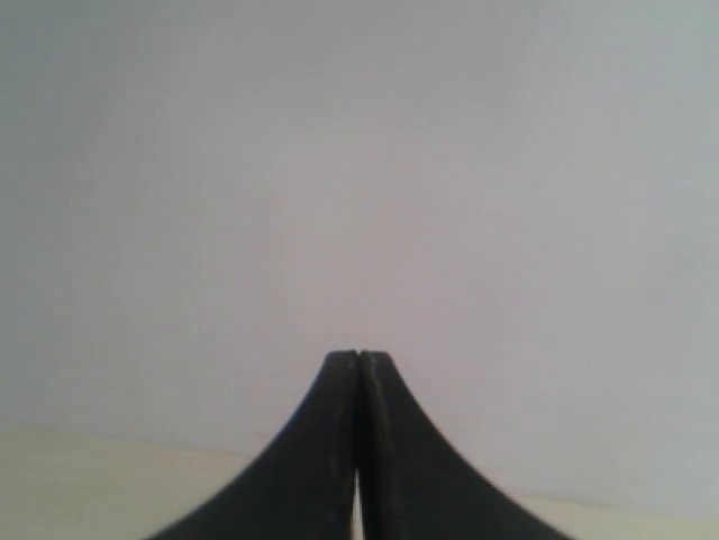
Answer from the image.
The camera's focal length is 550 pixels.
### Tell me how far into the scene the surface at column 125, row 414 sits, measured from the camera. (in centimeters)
64.7 cm or so.

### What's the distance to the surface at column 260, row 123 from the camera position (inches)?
Somewhere near 21.9 in.

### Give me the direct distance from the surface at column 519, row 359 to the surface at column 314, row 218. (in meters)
~0.274 m

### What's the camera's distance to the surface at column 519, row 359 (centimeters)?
Looks like 61.2 cm.

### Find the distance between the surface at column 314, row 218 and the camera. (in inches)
22.8 in from the camera.

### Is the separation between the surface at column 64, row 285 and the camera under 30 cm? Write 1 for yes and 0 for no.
0

